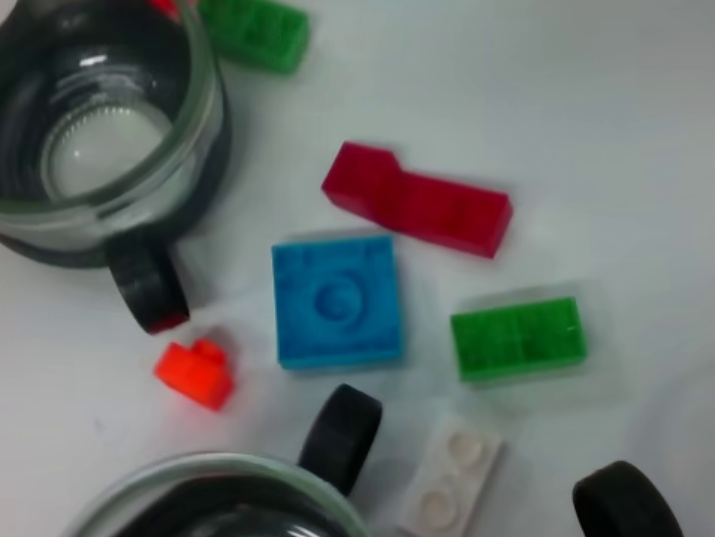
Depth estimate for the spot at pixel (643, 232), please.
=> 9.9 in
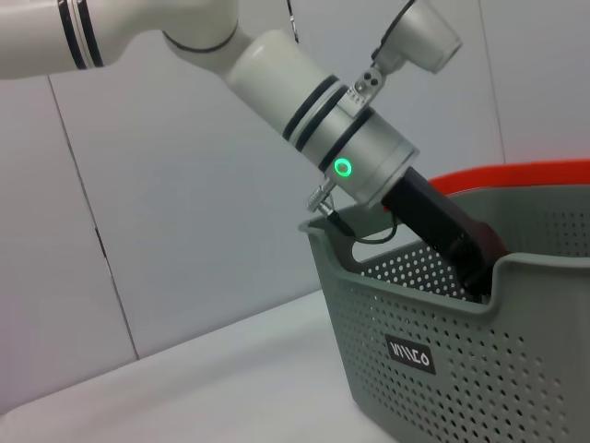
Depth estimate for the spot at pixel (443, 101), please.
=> 28.4 in
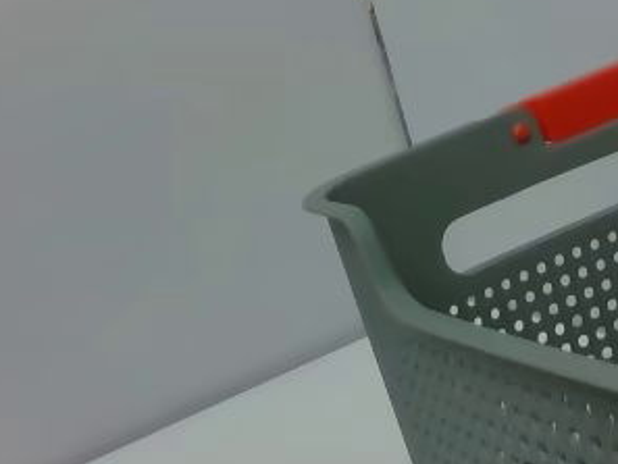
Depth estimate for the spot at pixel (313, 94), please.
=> 35.8 in
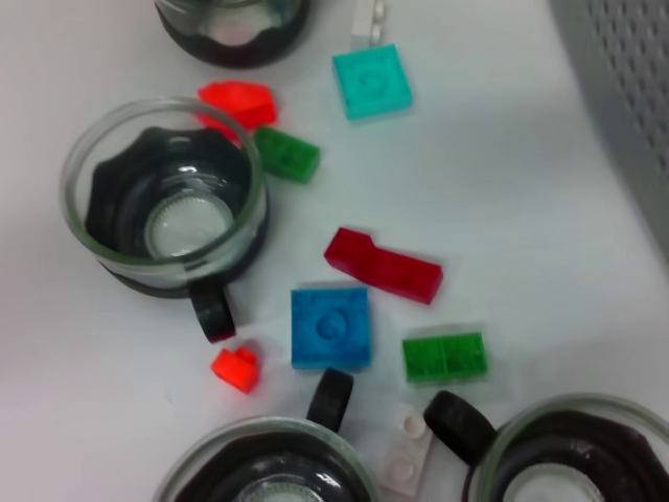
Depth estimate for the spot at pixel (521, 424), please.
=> 9.1 in
